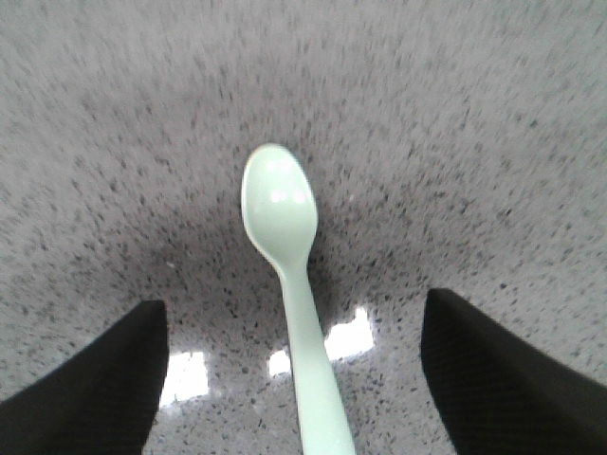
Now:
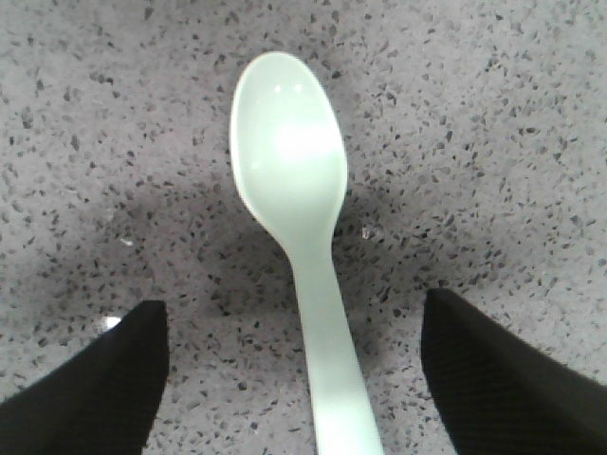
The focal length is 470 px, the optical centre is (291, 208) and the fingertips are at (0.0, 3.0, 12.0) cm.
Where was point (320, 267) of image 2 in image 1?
[300, 284]
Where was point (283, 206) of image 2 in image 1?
[275, 241]
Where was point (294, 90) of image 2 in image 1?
[282, 168]
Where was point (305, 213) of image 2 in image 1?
[289, 246]
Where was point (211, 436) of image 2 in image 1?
[221, 408]
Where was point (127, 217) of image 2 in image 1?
[171, 248]
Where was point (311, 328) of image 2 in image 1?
[294, 329]
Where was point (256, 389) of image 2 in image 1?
[255, 373]
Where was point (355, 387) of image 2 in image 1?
[325, 371]
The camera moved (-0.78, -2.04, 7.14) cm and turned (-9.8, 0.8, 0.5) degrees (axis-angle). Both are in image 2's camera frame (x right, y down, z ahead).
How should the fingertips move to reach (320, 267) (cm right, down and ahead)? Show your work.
In image 1: (300, 284)
Lens distortion: small
With the camera's turn undone = (300, 284) rotated by (9.8, -0.8, -0.5) degrees = (294, 203)
Disparity in y = 203 - 267 = -64 px
Pixels from centre = 203 - 208 = -5 px
Depth = (focal length · move down - pixels from centre · move ahead) / disparity = (470 · (-2.04) - (-5) · 7.14) / (-64) = (-958.8 - (-35.7)) / (-64) = -923.1 / (-64) = 14.4 cm
Right of the camera = (x - centre x) · depth / focal length = (320 - 291) · 14.4 / 470 = 0.9 cm
Down from the camera = (y - centre y) · depth / focal length = (267 - 208) · 14.4 / 470 = 1.8 cm
Offset = (right, down, depth) - fingertips = (0.9, 1.8, 14.4) - (0.0, 3.0, 12.0) = (0.9, -1.2, 2.4) cm
Would the fingertips close on that exact spot? no
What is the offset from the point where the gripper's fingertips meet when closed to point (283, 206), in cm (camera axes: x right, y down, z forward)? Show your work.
In image 1: (275, 241)
Lens distortion: small
With the camera's turn undone = (275, 241) rotated by (9.8, -0.8, -0.5) degrees = (268, 161)
Disparity in y = 161 - 206 = -45 px
Pixels from centre = 161 - 208 = -47 px
Depth = (focal length · move down - pixels from centre · move ahead) / disparity = (470 · (-2.04) - (-47) · 7.14) / (-45) = (-958.8 - (-335.58)) / (-45) = -623.22 / (-45) = 13.8 cm
Right of the camera = (x - centre x) · depth / focal length = (283 - 291) · 13.8 / 470 = -0.2 cm
Down from the camera = (y - centre y) · depth / focal length = (206 - 208) · 13.8 / 470 = -0.1 cm
Offset = (right, down, depth) - fingertips = (-0.2, -0.1, 13.8) - (0.0, 3.0, 12.0) = (-0.2, -3.1, 1.8) cm
Would the fingertips close on that exact spot? no
